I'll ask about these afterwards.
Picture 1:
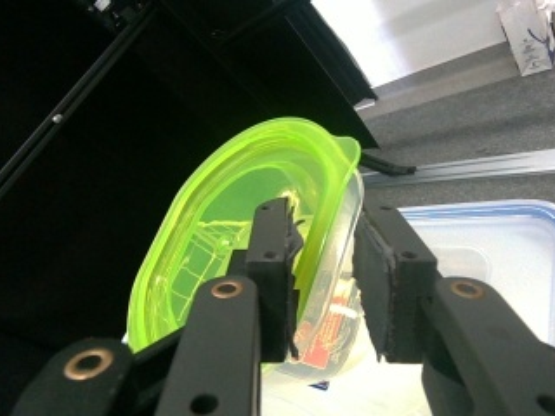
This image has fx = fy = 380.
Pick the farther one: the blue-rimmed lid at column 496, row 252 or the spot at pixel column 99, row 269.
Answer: The spot at pixel column 99, row 269
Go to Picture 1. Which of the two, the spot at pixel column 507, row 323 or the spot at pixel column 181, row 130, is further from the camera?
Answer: The spot at pixel column 181, row 130
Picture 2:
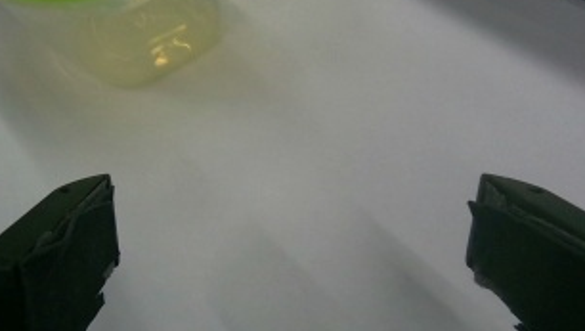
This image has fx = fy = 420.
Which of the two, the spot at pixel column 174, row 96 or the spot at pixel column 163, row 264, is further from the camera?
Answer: The spot at pixel column 174, row 96
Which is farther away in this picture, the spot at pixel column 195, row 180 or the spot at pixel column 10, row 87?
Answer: The spot at pixel column 10, row 87
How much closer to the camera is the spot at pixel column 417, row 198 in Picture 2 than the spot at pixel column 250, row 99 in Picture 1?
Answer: 122 cm
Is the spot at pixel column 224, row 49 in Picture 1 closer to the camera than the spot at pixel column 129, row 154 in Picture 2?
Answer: No
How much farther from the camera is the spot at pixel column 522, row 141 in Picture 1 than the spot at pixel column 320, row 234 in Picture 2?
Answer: 106 cm
